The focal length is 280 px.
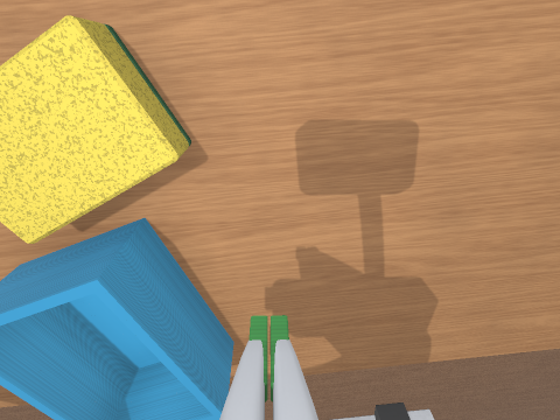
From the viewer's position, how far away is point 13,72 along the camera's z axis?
12.1 centimetres

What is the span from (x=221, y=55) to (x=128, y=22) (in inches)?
1.88

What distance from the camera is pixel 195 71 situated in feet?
0.506

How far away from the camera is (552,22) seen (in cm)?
15.2

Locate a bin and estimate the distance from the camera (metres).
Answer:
[91, 342], 0.234 metres

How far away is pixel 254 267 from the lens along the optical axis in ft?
0.727

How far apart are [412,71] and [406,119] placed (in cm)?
2.7

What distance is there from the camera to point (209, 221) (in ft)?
0.654

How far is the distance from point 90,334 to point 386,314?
0.262 m

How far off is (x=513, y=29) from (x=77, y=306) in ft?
1.162

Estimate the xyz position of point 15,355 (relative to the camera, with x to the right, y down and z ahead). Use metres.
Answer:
(-0.173, 0.095, 0.181)

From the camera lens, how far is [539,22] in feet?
0.497

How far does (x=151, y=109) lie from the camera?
13.9 cm

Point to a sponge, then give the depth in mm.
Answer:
(54, 131), 133 mm

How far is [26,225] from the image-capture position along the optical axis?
0.156 m

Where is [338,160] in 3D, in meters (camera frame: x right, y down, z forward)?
(0.039, -0.033, 0.183)
